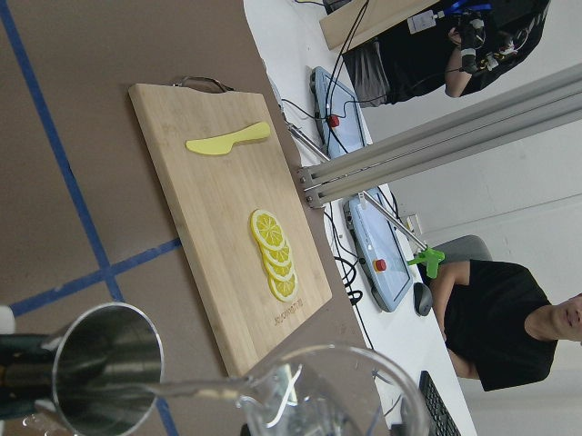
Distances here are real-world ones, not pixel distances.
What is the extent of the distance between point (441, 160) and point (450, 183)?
2007 millimetres

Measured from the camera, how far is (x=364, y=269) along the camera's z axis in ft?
3.356

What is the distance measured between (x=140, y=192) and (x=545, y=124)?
47.2cm

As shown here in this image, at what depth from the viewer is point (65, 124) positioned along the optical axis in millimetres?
380

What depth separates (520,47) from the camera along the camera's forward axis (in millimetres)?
1145

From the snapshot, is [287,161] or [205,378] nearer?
[205,378]

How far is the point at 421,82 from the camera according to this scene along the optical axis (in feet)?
5.004

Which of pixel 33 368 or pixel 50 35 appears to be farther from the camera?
pixel 50 35

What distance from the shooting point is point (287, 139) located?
2.230ft

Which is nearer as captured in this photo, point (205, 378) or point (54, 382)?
point (54, 382)

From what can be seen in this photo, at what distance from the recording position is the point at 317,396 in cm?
14.2

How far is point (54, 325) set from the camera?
325mm

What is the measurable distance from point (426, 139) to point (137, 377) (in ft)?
1.632

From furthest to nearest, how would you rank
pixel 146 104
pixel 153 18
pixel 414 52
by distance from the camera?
1. pixel 414 52
2. pixel 153 18
3. pixel 146 104

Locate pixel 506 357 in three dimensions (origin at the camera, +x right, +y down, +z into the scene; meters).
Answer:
(0.819, 0.538, 1.600)

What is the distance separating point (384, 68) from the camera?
1517mm

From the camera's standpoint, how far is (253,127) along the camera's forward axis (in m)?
0.581

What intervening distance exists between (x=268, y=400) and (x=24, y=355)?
9.9 cm

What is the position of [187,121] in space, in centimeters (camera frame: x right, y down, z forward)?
(-12.1, -11.0, 48.6)

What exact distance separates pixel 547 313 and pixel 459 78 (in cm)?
91.0

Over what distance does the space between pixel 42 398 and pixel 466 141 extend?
53.6 cm

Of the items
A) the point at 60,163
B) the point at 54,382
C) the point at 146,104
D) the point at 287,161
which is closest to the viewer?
the point at 54,382

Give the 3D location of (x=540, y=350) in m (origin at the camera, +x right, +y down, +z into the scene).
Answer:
(0.927, 0.499, 1.564)
